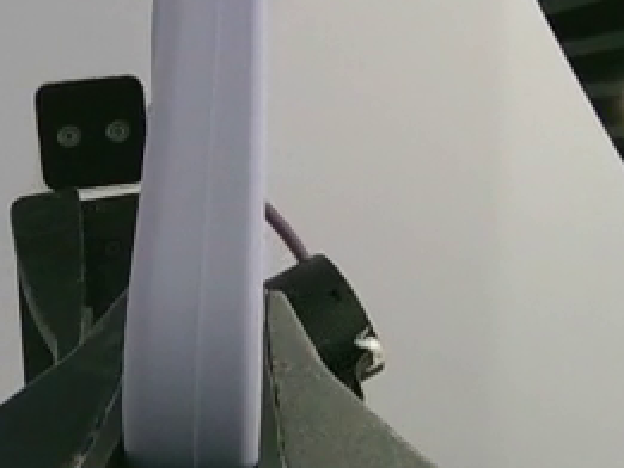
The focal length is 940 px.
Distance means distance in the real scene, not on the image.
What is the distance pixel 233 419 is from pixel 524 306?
87.1 centimetres

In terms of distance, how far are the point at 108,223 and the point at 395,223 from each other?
60.3 centimetres

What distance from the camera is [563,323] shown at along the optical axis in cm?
94.1

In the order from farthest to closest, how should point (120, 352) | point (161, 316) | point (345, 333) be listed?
point (345, 333)
point (120, 352)
point (161, 316)

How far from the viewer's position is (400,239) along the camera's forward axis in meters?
0.88

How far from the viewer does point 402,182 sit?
0.88m

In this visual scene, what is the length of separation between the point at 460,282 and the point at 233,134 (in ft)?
2.72

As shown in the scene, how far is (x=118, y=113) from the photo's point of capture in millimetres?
330

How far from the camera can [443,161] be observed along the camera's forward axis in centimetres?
89.3

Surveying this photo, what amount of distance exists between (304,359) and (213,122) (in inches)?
1.24

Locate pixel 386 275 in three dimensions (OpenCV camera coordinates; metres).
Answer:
(0.067, 0.038, 0.881)

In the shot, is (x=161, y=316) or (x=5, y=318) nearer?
(x=161, y=316)

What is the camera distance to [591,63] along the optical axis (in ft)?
10.36

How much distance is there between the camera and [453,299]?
35.58 inches

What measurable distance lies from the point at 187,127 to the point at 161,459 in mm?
31

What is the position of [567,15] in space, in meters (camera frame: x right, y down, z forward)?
(0.830, -0.714, 3.095)

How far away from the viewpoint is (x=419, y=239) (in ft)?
2.92

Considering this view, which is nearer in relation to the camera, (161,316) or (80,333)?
(161,316)

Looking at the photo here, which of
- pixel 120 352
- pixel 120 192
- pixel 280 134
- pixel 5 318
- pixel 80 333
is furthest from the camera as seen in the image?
pixel 280 134

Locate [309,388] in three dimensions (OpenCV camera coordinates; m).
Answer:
(0.000, 0.016, 0.100)

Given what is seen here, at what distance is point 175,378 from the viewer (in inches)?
3.28

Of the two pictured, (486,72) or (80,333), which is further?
(486,72)

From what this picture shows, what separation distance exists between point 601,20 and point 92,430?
308.6 cm
